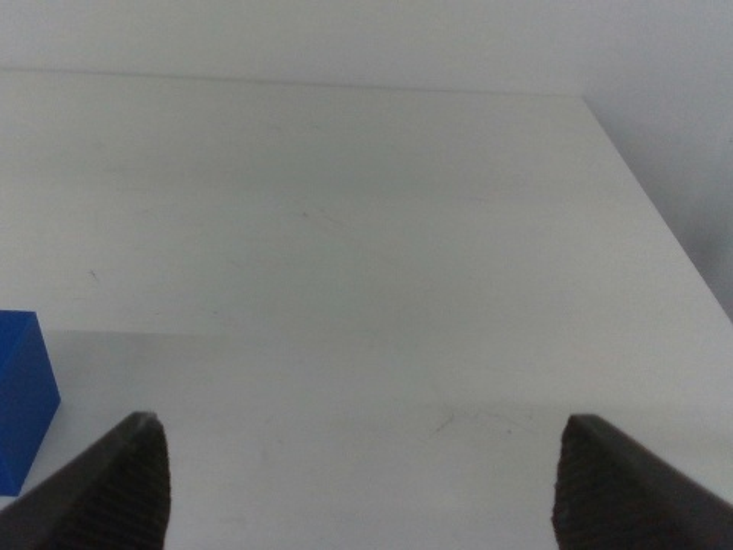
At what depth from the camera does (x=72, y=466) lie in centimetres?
9.2

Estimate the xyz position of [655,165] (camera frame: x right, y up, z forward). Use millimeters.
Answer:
(271, 103, 667)

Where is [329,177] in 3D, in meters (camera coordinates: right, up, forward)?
(-0.026, 0.068, 0.483)

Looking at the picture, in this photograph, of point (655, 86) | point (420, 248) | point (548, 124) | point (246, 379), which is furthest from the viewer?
point (655, 86)

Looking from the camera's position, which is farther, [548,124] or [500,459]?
[548,124]

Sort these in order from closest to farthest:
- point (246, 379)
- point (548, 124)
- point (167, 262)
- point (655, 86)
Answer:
point (246, 379)
point (167, 262)
point (548, 124)
point (655, 86)

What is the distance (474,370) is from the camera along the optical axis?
33.7 cm

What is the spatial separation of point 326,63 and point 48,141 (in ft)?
0.794

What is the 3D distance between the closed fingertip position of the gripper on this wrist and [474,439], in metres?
0.192

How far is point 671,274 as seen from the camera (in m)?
0.414

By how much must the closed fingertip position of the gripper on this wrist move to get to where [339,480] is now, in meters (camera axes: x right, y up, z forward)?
(-0.011, -0.051, 0.160)

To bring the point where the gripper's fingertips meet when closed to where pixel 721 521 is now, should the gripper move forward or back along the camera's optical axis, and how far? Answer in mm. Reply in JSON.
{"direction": "back", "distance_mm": 36}

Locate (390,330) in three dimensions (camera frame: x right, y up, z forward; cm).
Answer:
(1.2, -2.9, 35.6)

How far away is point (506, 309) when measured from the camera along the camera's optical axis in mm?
377

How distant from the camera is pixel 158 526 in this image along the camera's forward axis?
0.109m

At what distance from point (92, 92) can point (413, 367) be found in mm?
396

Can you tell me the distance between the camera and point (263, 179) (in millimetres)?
476

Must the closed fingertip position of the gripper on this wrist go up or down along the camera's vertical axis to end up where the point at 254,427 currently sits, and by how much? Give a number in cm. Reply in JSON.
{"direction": "down", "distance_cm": 3.4}

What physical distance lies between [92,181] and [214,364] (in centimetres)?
20.0

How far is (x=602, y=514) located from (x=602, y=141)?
505mm

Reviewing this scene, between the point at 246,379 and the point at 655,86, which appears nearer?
the point at 246,379

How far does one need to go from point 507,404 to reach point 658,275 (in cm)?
15.1

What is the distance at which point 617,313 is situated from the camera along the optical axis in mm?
380

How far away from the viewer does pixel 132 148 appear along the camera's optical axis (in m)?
0.497

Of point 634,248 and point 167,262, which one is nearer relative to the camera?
point 167,262

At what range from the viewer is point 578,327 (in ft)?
1.207

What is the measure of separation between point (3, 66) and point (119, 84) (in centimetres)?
11.0
